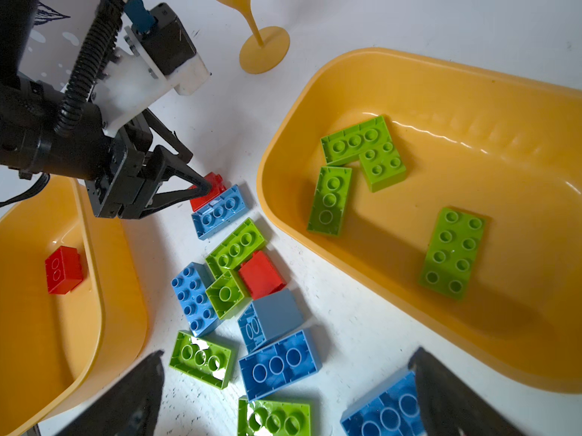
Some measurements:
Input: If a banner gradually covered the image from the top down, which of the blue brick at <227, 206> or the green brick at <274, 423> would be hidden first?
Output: the blue brick
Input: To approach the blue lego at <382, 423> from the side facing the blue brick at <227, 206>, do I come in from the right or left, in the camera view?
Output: left
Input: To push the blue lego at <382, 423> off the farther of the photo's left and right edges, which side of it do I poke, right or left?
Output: right
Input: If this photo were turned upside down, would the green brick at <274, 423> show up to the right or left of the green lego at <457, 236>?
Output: right
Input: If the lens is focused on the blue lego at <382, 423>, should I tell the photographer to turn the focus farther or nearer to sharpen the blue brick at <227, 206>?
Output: farther
